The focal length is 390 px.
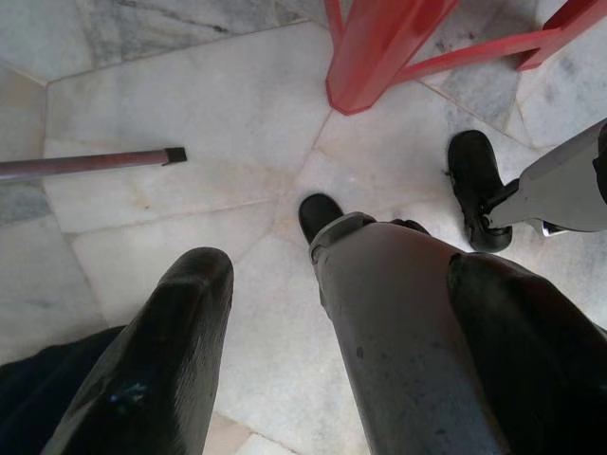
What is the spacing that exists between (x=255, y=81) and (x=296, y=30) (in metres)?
0.098

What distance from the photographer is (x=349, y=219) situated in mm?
299

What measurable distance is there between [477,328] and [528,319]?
0.059 ft

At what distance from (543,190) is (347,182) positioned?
28.9cm

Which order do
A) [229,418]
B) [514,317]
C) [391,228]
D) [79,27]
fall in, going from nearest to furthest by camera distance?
[514,317]
[391,228]
[79,27]
[229,418]

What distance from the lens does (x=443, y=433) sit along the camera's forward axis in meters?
0.078

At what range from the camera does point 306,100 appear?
59.4cm

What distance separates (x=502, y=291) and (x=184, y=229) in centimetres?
58.4

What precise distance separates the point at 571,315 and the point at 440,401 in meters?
0.033

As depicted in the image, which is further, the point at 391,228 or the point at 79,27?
the point at 79,27

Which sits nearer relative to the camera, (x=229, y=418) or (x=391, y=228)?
(x=391, y=228)

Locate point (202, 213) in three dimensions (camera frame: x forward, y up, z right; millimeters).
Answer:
(607, 21, -169)

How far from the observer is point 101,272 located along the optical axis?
0.612m

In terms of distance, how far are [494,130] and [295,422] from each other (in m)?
0.581

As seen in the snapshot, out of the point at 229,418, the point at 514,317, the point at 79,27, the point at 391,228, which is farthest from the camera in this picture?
the point at 229,418

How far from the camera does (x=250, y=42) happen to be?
58.2 centimetres

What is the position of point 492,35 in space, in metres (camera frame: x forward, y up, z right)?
(0.587, 0.296, 0.284)

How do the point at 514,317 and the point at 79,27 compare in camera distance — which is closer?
the point at 514,317

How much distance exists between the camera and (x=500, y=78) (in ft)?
1.957

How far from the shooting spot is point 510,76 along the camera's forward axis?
1.957 feet

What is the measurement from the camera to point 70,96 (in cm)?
58.2

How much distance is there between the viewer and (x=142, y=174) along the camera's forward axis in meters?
0.599

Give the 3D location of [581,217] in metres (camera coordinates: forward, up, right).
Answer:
(0.336, 0.008, 0.241)
